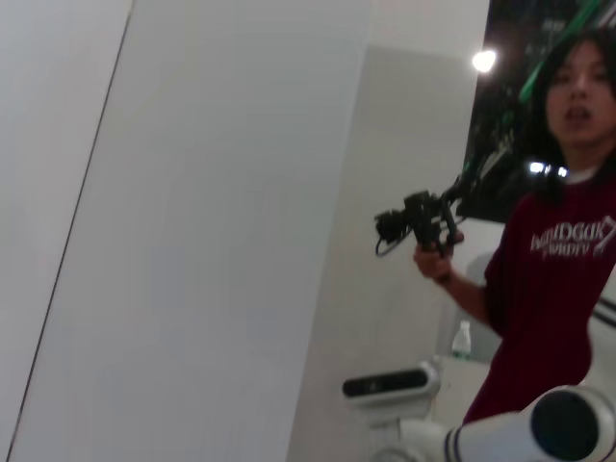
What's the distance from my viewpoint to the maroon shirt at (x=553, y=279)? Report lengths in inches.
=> Roughly 42.0 in.
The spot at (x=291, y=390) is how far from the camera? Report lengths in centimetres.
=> Estimated at 89.4 cm.
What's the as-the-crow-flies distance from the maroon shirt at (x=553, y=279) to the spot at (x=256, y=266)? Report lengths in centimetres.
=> Around 55.0 cm.
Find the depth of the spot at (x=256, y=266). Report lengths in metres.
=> I'd estimate 0.902 m.
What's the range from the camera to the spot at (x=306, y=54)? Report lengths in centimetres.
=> About 95.2 cm.
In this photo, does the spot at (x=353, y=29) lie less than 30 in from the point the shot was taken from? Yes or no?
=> No.
